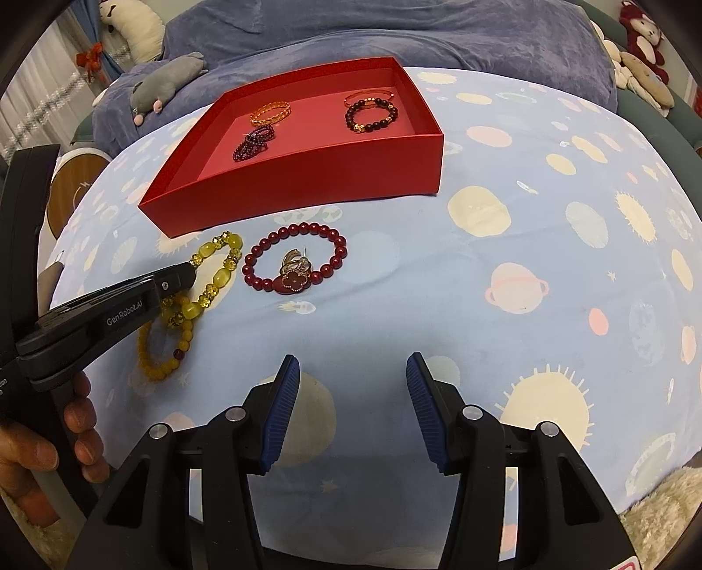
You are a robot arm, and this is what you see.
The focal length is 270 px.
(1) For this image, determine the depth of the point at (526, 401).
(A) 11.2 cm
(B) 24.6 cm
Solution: (A)
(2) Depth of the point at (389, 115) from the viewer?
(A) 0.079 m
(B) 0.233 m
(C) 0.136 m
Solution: (B)
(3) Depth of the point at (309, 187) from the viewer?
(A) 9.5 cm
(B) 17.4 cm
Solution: (B)
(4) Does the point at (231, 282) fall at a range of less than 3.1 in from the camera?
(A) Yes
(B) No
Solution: (B)
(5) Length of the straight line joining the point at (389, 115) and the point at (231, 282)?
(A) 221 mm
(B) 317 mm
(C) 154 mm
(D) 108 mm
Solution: (A)
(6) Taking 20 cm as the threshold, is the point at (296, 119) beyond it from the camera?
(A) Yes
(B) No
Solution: (A)
